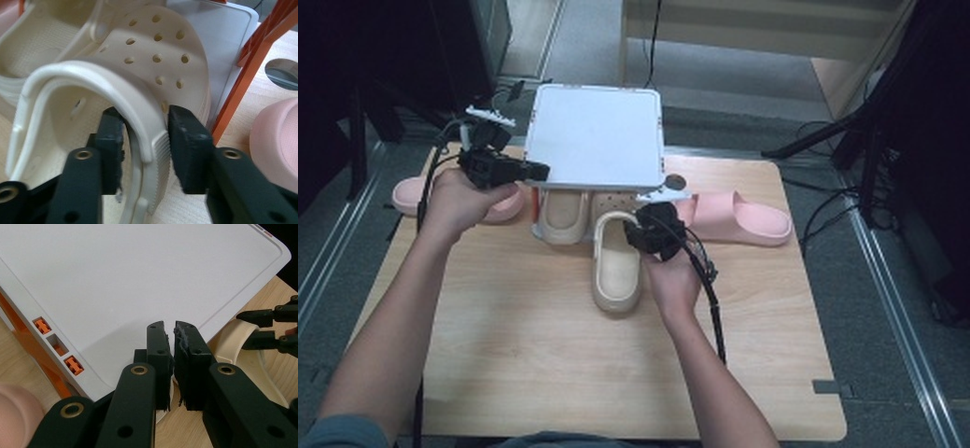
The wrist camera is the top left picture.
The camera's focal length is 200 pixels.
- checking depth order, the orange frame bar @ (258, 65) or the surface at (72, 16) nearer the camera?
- Looking at the orange frame bar @ (258, 65) and the surface at (72, 16), what sits nearer the lens is the orange frame bar @ (258, 65).
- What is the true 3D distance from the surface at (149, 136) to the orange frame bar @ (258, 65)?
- The 3D distance between the surface at (149, 136) and the orange frame bar @ (258, 65) comes to 118 mm.
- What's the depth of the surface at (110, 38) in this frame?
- In camera coordinates, the surface at (110, 38) has a depth of 166 mm.
